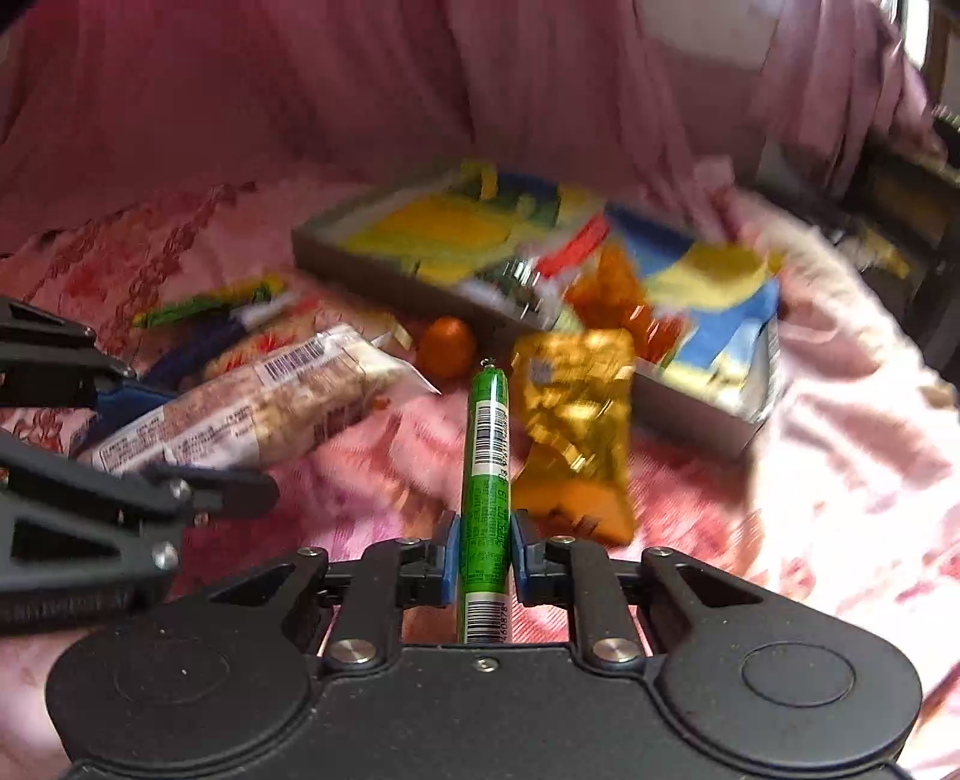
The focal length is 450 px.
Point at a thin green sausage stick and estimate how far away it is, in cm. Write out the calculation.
Position in the image: (487, 480)
Opposite edges: (462, 501), (510, 502)
Apparent size = √((510 − 462)² + (502 − 501)²) = 48 px
Real size ≈ 1.5 cm
Depth = focal length × real size ÷ apparent size = 450 × 1.5 ÷ 48 = 14.1 cm
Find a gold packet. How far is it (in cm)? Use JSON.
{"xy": [576, 414], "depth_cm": 21.7}
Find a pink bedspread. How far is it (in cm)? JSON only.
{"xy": [840, 480], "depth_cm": 23.3}
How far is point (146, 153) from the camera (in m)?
0.43
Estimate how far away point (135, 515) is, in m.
0.08
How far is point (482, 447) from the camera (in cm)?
14.8
